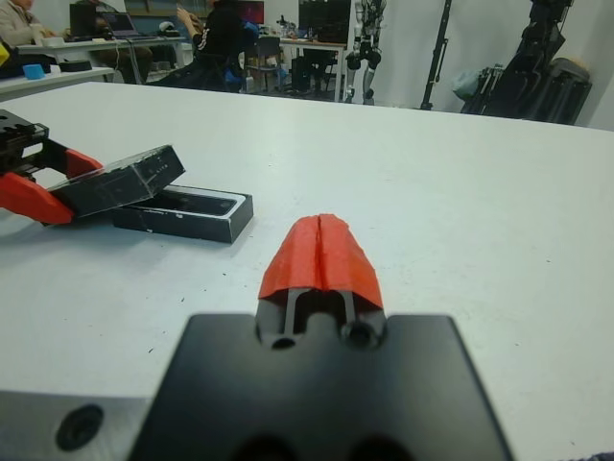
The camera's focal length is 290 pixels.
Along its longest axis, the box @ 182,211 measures 93 millimetres.
